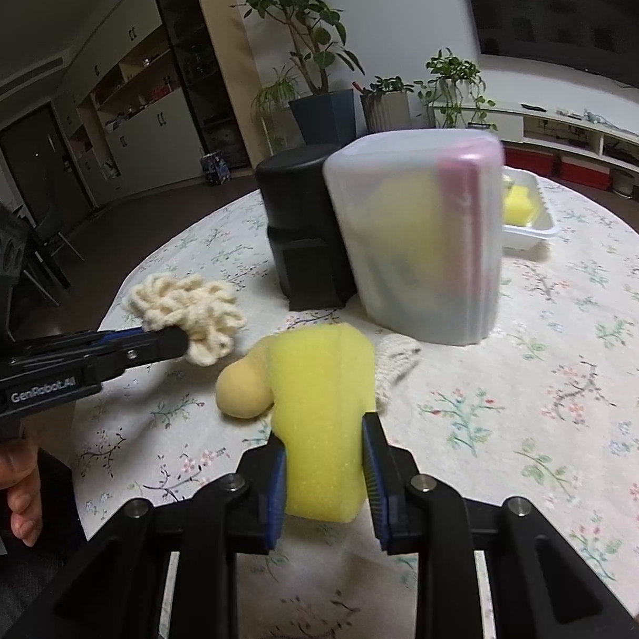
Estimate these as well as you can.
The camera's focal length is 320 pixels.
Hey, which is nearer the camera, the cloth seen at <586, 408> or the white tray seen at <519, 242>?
The cloth
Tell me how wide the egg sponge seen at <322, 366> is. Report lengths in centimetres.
2.9 cm
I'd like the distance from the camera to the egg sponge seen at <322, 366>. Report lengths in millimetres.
100 mm
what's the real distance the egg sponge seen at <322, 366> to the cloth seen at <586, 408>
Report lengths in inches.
6.6 in
